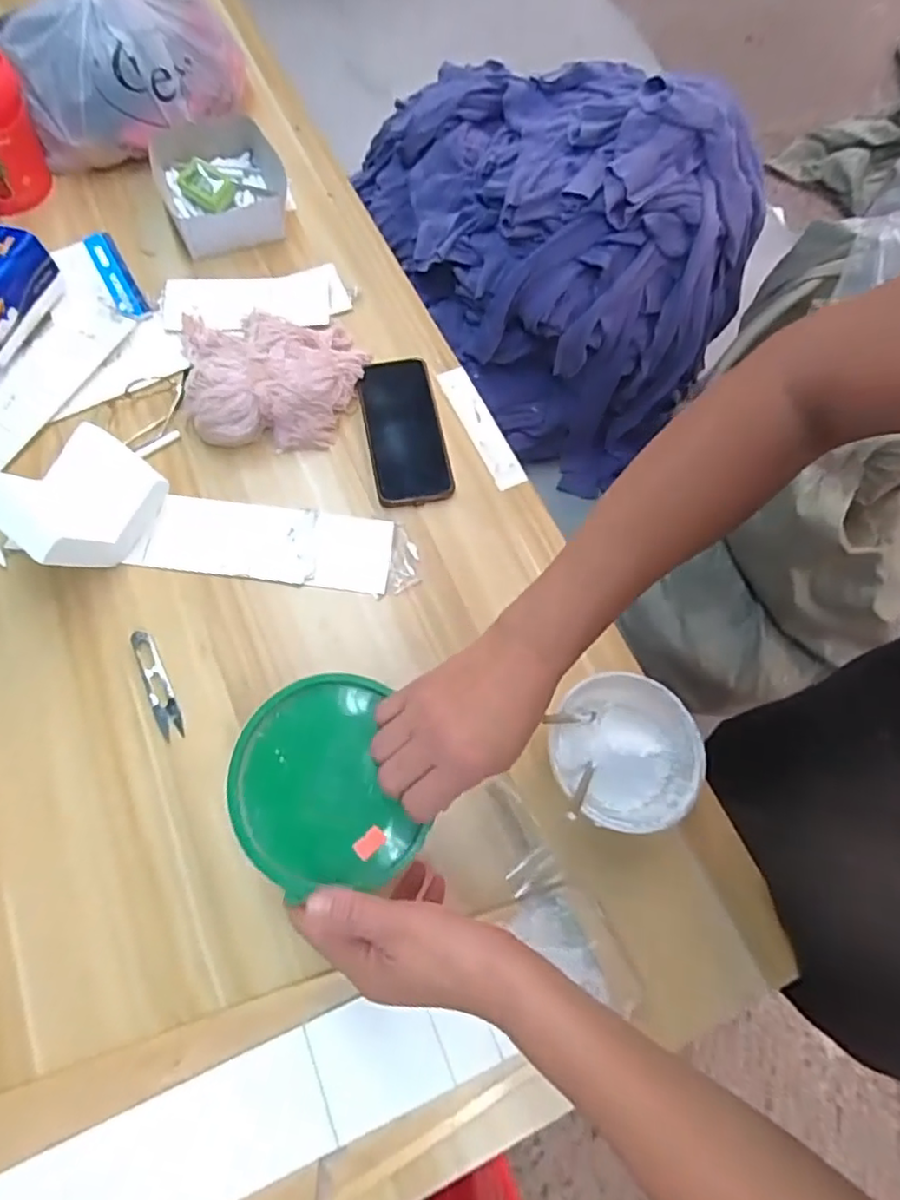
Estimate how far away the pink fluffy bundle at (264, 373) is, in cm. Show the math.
Endpoints: (189, 359), (369, 360)
Physical span: about 18.6 cm
Apparent span = sqrt((369 - 189)^2 + (360 - 359)^2) = 180 px
Focal length: about 630 px
Distance = focal length * physical span / apparent span = 630 * 18.6 / 180 = 65.1 cm
